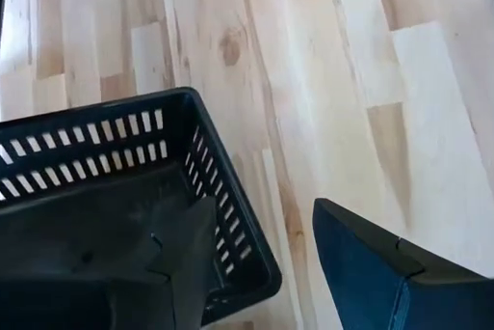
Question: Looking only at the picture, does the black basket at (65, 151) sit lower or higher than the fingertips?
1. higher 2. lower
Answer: 1.

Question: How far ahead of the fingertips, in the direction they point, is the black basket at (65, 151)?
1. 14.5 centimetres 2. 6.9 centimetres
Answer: 1.

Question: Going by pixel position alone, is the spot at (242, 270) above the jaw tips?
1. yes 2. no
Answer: 2.

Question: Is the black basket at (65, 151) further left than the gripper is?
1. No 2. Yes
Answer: 2.

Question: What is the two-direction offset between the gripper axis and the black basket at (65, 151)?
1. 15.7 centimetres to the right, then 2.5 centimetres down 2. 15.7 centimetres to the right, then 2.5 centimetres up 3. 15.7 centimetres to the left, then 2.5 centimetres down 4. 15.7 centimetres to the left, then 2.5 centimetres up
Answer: 3.

